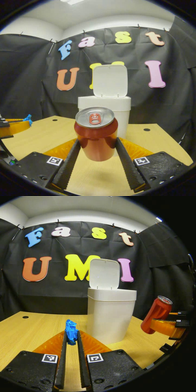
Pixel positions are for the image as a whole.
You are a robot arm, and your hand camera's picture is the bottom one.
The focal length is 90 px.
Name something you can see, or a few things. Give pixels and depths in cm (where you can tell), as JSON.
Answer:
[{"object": "single blue crumpled paper", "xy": [70, 331], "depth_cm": 13.0}, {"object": "can", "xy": [156, 313]}, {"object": "wooden tabletop", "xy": [21, 335], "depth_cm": 24.6}]

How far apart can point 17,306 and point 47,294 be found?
34.1cm

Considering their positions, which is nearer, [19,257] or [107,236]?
[19,257]

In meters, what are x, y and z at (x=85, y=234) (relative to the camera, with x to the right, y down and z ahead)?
(-0.069, -0.774, 0.769)

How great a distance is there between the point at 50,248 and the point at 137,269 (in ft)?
3.134

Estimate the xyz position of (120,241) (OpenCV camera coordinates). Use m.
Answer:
(0.340, -0.739, 0.898)

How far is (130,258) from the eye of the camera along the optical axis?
89.7 cm

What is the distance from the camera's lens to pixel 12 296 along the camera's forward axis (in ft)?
1.610

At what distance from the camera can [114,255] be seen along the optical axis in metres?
0.877

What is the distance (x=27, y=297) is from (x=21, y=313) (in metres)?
0.170

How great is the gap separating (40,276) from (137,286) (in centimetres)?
96.9

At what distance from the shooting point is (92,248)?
79.3cm

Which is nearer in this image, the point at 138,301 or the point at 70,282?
the point at 70,282

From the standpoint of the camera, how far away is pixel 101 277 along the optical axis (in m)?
0.475

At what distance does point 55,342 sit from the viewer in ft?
0.301

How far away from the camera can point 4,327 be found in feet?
0.738

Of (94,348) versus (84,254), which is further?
(84,254)
